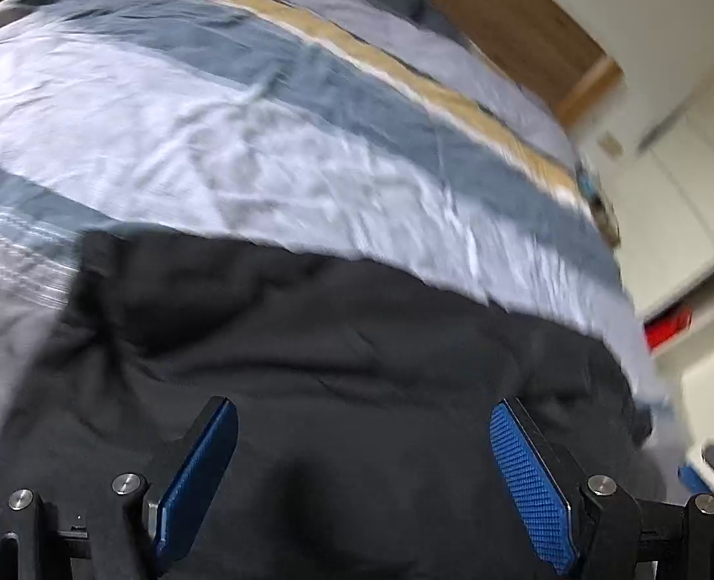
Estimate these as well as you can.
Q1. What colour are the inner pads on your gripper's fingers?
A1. The inner pads are blue.

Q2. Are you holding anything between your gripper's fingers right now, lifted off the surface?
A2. No, nothing is lifted between my gripper's fingers.

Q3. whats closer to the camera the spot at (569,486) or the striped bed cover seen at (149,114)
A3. The spot at (569,486)

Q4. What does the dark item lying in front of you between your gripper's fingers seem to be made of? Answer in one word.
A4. Fabric

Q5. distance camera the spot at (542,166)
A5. Roughly 113.9 centimeters

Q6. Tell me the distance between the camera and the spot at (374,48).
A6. Roughly 97.0 centimeters

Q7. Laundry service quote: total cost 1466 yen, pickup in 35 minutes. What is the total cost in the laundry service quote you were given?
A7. 1466 yen

